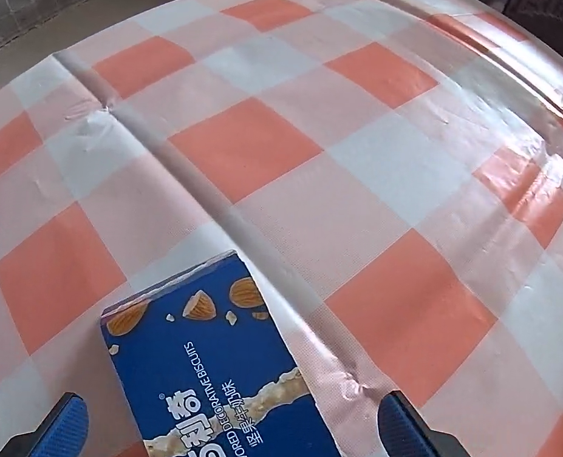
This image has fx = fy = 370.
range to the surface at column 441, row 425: 11.7 centimeters
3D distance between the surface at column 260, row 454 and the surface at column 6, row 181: 19.6 centimeters
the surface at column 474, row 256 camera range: 15.6 centimeters
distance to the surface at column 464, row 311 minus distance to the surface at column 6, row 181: -3.1 centimeters
